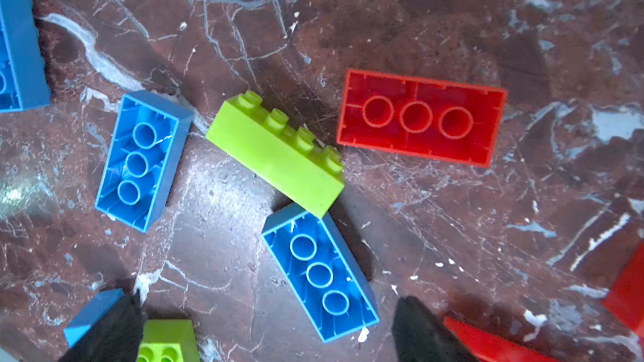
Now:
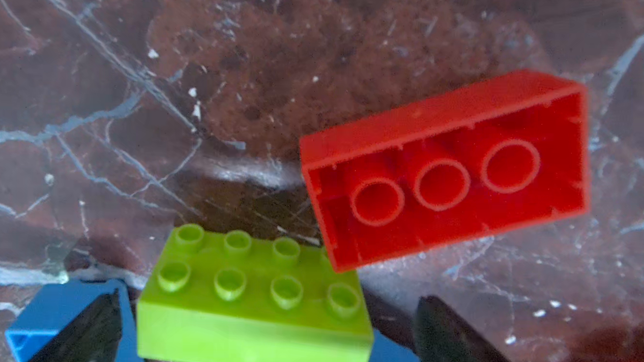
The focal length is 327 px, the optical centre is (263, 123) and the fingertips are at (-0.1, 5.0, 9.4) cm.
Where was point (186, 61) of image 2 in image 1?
out of view
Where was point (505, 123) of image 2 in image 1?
[461, 95]
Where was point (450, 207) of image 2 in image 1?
[415, 132]
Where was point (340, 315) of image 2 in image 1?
[330, 168]
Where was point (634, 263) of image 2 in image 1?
[508, 253]
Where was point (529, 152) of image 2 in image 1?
[468, 118]
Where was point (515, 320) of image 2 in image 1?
[422, 263]
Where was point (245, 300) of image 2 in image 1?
[283, 132]
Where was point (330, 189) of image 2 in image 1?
[356, 90]
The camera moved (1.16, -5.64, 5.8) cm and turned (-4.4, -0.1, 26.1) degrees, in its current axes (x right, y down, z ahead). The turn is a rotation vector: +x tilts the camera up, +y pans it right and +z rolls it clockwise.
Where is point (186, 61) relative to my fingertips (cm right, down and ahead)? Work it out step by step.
In image 1: out of view, so can't triangulate
Depth by eye ≈ 9.8 cm
Right of the camera ≈ -2.3 cm
Down from the camera ≈ -1.7 cm
From the fingertips = (right, down, depth) − fingertips = (-2.3, -1.7, 9.8) − (-0.1, 5.0, 9.4) = (-2.2, -6.7, 0.4) cm
If I closed now, would that point be between the fingertips? no
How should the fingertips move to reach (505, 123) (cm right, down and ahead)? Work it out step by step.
In image 1: (461, 95)
Lens distortion: small
Corrected for the turn = (461, 95) rotated by (4.4, 0.1, -26.1) degrees = (427, -16)
Shift in y = -16 − 123 = -139 px
Pixels from centre = -16 − 123 = -139 px
Depth = (focal length × move down − pixels from centre × move ahead) ÷ shift = (327 × (-5.64) − (-139) × 5.8) ÷ (-139) = (-1844.28 − (-806.2)) ÷ (-139) = -1038.08 ÷ (-139) = 7.5 cm
Right of the camera = (x − centre x) × depth ÷ focal length = (505 − 263) × 7.5 ÷ 327 = 5.6 cm
Down from the camera = (y − centre y) × depth ÷ focal length = (123 − 123) × 7.5 ÷ 327 = 0.0 cm
From the fingertips = (right, down, depth) − fingertips = (5.6, 0.0, 7.5) − (-0.1, 5.0, 9.4) = (5.7, -5.0, -1.9) cm
If I closed now, would that point be between the fingertips? no
